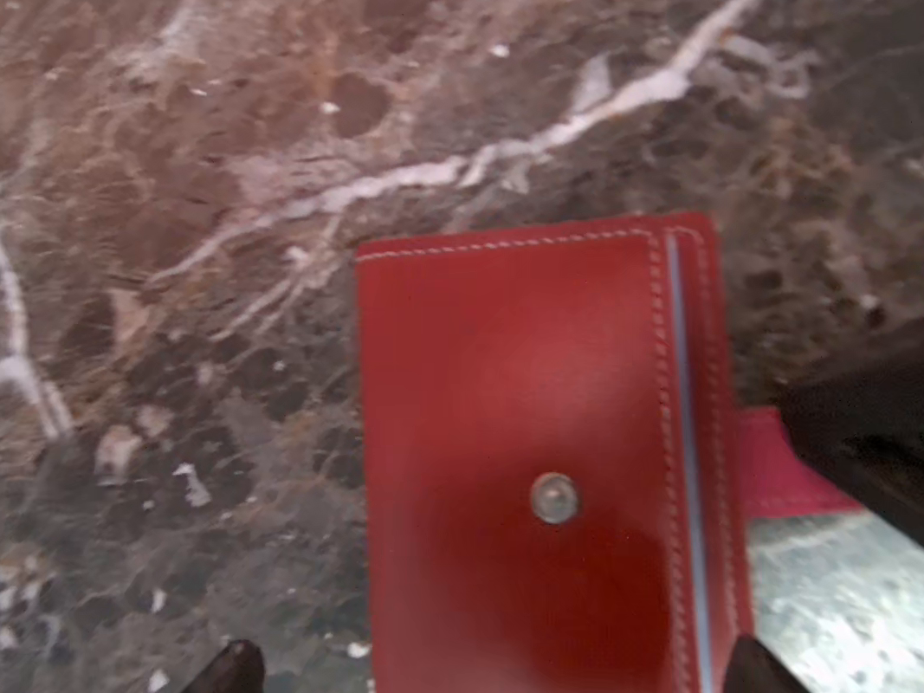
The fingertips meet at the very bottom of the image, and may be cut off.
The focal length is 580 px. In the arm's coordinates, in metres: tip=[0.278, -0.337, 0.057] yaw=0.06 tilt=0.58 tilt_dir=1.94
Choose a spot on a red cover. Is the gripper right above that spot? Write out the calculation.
Red cover: at (541, 342)
Going straight down, the gripper lands at: (513, 615)
Gap right in the image ≈ 0.007 m
Gap up in the image ≈ 0.052 m
Image right, in the arm's axes = (cos(yaw), sin(yaw)) = (cos(0.06), sin(0.06)) = (0.998, 0.060)
Image up, in the arm's axes = (-sin(yaw), cos(yaw)) = (-0.060, 0.998)
Move = gap right * image right + gap up * image up = 0.007 * (0.998, 0.060) + 0.052 * (-0.060, 0.998) = (0.004, 0.052) m
Target = tip + move = (0.278, -0.337) + (0.004, 0.052) = (0.282, -0.285) m
Distance to move = sqrt(0.004^2 + 0.052^2) = 0.052 m
Lined up (within 0.02 m)? 0.052 >= 0.02, so no
